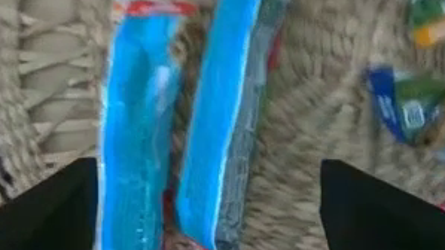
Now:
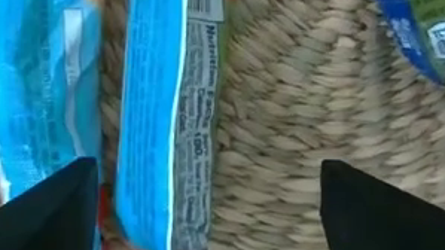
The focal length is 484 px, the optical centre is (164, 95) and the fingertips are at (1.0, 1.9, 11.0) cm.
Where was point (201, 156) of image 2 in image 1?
[240, 174]
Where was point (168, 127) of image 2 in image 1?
[222, 152]
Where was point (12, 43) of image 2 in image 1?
[123, 84]
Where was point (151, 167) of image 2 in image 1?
[206, 178]
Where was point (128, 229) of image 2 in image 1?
[183, 222]
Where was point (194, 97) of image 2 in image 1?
[240, 135]
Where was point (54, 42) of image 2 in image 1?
[150, 86]
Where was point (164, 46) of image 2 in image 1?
[225, 97]
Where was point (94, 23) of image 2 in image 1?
[176, 77]
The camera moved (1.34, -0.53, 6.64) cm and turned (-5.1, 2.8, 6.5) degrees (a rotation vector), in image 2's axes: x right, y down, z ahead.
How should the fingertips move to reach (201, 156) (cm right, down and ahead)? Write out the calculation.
In image 1: (240, 174)
Lens distortion: small
Without the rotation = (240, 174) rotated by (5.1, -2.8, -6.5) degrees = (221, 122)
Parallax in y = 122 - 156 = -34 px
Pixels from centre = 122 - 95 = 27 px
Depth = (focal length × move down - pixels from centre × move ahead) / parallax = (484 × (-0.53) - 27 × 6.64) / (-34) = (-256.52 - 179.28) / (-34) = -435.8 / (-34) = 12.8 cm
Right of the camera = (x - centre x) × depth / focal length = (201 - 164) × 12.8 / 484 = 1.0 cm
Down from the camera = (y - centre y) × depth / focal length = (156 - 95) × 12.8 / 484 = 1.6 cm
Offset = (right, down, depth) - fingertips = (1.0, 1.6, 12.8) - (1.0, 1.9, 11.0) = (0.0, -0.3, 1.8) cm
Between the fingers? no
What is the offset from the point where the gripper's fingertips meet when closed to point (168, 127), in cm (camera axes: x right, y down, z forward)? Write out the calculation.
In image 1: (222, 152)
Lens distortion: small
Without the rotation = (222, 152) rotated by (5.1, -2.8, -6.5) degrees = (201, 103)
Parallax in x = 201 - 168 = 33 px
Pixels from centre = 201 - 164 = 37 px
Depth = (focal length × move right - pixels from centre × move ahead) / parallax = (484 × 1.34 - 37 × 6.64) / 33 = (648.56 - 245.68) / 33 = 402.88 / 33 = 12.2 cm
Right of the camera = (x - centre x) × depth / focal length = (168 - 164) × 12.2 / 484 = 0.1 cm
Down from the camera = (y - centre y) × depth / focal length = (127 - 95) × 12.2 / 484 = 0.8 cm
Offset = (right, down, depth) - fingertips = (0.1, 0.8, 12.2) - (1.0, 1.9, 11.0) = (-0.9, -1.1, 1.2) cm
Between the fingers? no
